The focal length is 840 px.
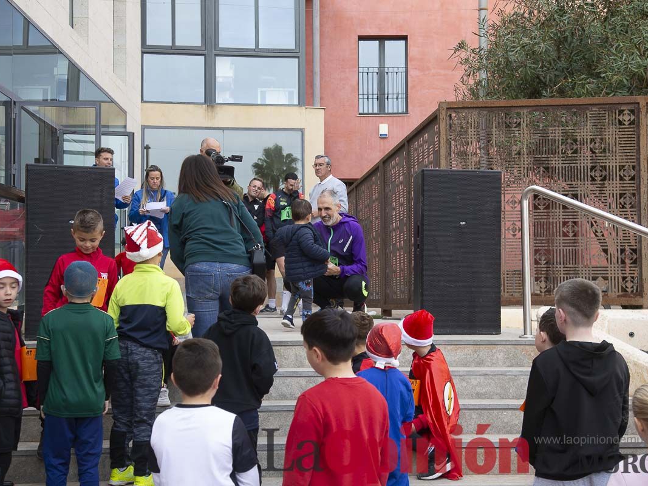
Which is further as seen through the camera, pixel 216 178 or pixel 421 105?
pixel 421 105

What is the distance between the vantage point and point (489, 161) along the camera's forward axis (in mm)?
9035

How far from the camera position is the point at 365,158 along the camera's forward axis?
23.3 metres

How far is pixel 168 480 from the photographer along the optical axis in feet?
10.7

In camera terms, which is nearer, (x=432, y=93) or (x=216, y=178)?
(x=216, y=178)

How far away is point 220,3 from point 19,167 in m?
10.5

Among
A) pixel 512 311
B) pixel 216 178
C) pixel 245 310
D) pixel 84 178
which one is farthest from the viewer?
pixel 512 311

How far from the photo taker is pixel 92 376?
4800 mm

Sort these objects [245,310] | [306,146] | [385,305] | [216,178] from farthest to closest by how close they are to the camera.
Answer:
1. [306,146]
2. [385,305]
3. [216,178]
4. [245,310]

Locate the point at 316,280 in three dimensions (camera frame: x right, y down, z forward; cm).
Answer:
(-7, 34, 770)

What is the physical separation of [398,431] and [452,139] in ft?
17.1

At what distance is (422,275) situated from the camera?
7111 millimetres

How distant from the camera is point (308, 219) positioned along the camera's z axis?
7.50m

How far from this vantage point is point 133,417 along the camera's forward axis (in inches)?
207

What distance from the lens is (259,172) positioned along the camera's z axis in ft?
66.5

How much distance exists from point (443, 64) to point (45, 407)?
2046 centimetres

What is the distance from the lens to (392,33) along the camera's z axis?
2371cm

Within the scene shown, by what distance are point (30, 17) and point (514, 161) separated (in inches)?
275

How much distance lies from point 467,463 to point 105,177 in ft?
12.4

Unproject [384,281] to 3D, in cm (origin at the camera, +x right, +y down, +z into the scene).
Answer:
(81, 52, 1131)

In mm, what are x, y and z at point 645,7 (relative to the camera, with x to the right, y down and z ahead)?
(4262, -3122, 11192)

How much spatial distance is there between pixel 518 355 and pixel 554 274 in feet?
8.68

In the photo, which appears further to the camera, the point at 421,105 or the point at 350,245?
the point at 421,105
